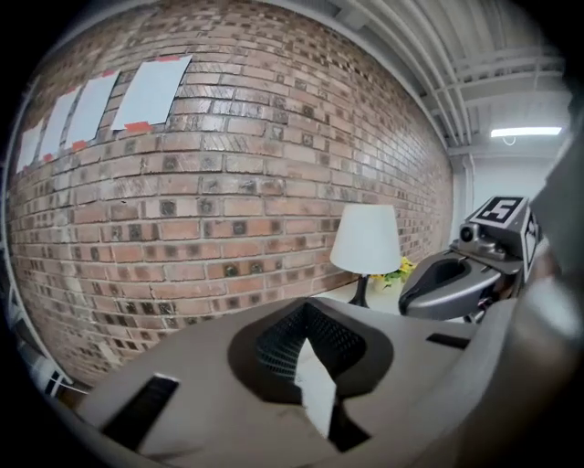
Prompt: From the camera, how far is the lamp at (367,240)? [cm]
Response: 32.0 centimetres

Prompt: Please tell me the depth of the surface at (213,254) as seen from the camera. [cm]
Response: 35.1 centimetres

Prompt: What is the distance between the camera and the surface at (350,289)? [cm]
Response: 57.3 centimetres

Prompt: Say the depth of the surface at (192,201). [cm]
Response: 30.9 centimetres

